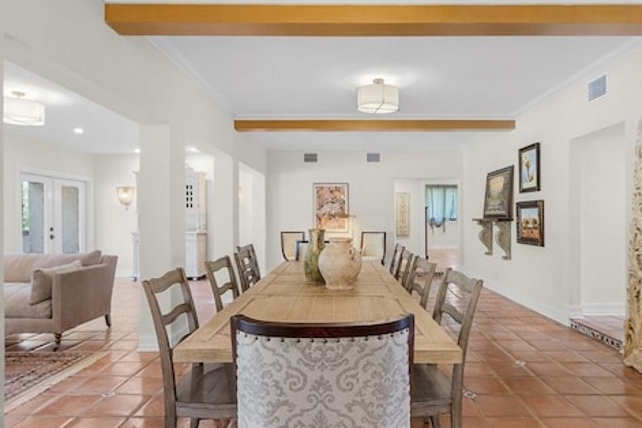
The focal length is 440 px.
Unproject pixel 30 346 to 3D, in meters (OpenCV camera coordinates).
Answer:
(-2.54, 1.17, 4.04)

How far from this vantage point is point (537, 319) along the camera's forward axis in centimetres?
469

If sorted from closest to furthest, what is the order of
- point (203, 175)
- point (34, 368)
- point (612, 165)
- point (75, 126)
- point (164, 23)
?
point (164, 23)
point (34, 368)
point (612, 165)
point (75, 126)
point (203, 175)

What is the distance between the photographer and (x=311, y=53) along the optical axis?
355 centimetres

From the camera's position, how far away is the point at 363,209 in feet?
28.1

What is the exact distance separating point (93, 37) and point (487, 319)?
4374 mm

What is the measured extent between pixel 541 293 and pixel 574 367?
1.86 meters

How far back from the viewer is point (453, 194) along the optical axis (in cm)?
1330

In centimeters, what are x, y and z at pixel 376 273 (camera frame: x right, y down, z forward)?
(41, 43, 319)

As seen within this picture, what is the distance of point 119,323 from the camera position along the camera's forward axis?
483cm

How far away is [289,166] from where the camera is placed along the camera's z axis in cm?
864

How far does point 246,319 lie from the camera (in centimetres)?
127

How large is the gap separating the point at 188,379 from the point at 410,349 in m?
1.13

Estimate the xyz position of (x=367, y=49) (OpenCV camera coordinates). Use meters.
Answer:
(0.37, -1.31, 3.45)

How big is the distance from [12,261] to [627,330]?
598cm

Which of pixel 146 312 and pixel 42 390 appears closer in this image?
pixel 42 390

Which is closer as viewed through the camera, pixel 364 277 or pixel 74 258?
pixel 364 277

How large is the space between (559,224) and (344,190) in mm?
4594

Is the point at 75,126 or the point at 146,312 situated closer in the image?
the point at 146,312

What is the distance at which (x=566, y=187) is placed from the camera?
171 inches

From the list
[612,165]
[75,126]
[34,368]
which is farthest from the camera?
[75,126]

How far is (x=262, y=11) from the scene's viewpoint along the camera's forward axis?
2652 mm

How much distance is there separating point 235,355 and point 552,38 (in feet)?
10.6
